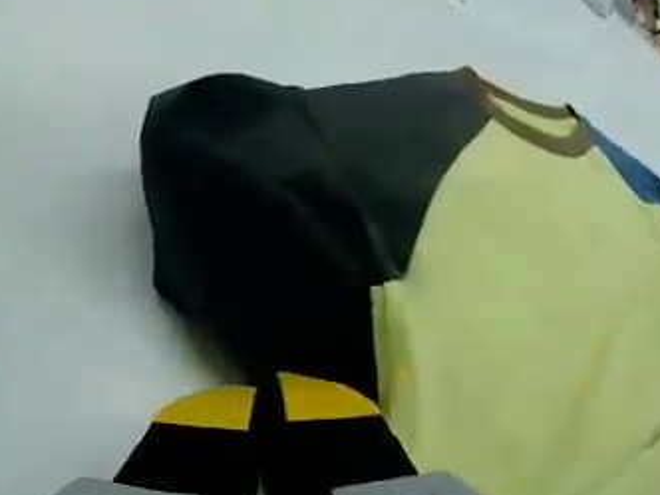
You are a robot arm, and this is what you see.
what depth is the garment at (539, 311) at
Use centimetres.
Looks like 18.1 centimetres.
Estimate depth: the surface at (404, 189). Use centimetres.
18.9 centimetres from the camera.
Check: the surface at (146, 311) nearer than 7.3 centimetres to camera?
no
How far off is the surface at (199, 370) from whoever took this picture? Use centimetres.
12.8 centimetres from the camera.
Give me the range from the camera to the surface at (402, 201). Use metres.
Around 0.184 metres.
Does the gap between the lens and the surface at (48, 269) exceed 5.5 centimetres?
yes
